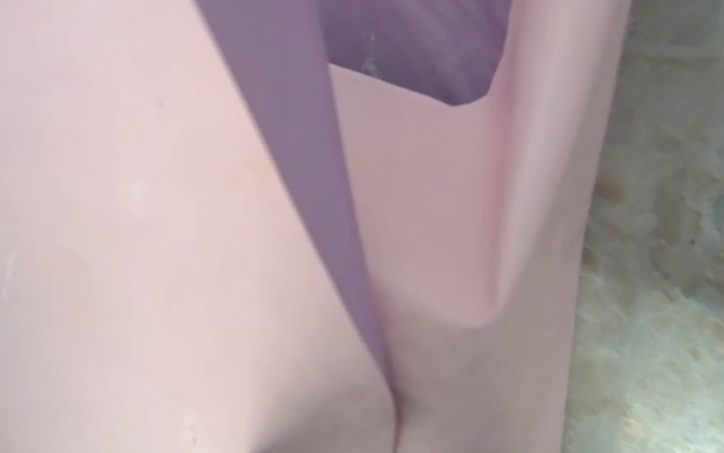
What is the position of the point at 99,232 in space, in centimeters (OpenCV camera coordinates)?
(-4.5, 0.1, 9.6)

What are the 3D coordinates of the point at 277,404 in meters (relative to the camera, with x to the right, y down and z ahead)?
(-0.012, 0.024, 0.083)

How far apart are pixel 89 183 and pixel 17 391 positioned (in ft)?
0.24

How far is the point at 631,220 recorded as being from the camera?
0.12 metres

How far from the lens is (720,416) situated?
4.60 inches

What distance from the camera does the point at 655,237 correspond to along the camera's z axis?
0.381 ft

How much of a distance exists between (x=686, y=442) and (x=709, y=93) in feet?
0.24

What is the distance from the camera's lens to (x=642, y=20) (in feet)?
0.35

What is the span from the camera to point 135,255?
0.301ft

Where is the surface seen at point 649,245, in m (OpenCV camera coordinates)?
(0.064, 0.004, 0.117)

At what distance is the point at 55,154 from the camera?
9.7 cm

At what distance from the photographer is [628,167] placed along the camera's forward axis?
0.380 feet

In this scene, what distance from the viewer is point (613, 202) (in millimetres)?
119

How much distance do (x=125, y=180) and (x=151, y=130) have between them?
0.043 ft

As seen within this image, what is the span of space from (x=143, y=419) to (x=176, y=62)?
6.6 centimetres

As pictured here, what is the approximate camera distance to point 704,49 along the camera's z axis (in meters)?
0.10
